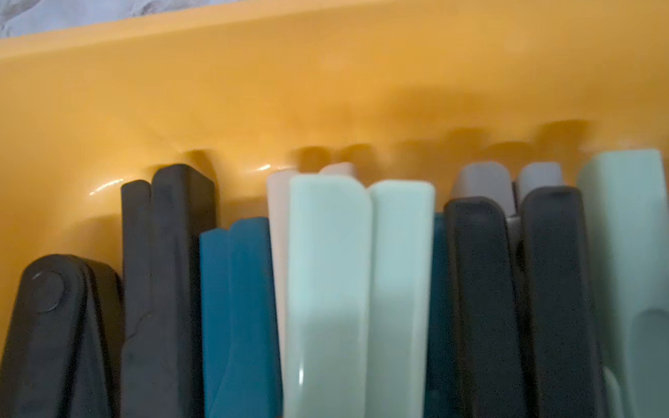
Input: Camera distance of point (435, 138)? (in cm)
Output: 14.8 cm
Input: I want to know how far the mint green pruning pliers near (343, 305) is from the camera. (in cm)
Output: 6.7 cm
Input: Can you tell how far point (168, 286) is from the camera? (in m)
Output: 0.136 m
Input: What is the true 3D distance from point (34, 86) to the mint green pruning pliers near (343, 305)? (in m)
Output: 0.145 m
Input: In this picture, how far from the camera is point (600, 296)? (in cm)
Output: 10.4 cm
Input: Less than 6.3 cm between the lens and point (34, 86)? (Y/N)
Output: N
